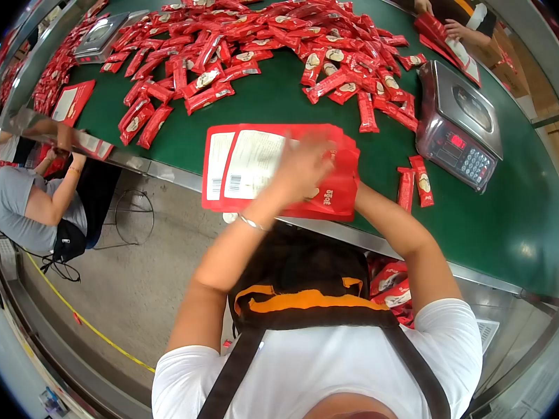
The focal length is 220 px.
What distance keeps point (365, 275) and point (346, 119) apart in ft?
1.431

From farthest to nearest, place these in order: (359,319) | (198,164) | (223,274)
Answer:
(198,164), (223,274), (359,319)

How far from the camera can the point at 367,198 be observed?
382 mm

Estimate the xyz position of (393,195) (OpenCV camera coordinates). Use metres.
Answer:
(0.288, -0.035, 0.490)

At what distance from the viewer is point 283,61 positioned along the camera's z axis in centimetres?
50.6

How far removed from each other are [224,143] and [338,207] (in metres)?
0.294

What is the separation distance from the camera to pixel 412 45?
0.498m

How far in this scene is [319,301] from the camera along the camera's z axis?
28.3 cm

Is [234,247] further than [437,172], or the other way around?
[437,172]

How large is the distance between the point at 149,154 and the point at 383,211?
23.20 inches

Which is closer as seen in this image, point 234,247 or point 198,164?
point 234,247

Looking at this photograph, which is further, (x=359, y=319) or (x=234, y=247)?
(x=234, y=247)

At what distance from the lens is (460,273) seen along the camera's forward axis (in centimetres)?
49.9

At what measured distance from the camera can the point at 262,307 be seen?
0.293 metres

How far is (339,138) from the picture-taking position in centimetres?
46.8

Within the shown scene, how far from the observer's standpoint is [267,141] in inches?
17.60

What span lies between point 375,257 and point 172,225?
105.0cm

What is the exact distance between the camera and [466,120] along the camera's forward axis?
1.257ft

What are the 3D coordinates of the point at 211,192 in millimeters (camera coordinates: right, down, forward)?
(-154, -38, 470)

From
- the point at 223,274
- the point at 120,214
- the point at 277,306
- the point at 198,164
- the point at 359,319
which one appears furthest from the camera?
the point at 120,214

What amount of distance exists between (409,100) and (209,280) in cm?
65.2

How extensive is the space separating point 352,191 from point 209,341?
0.351 metres

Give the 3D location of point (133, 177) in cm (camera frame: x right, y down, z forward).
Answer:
(-92.1, -20.1, 111.3)
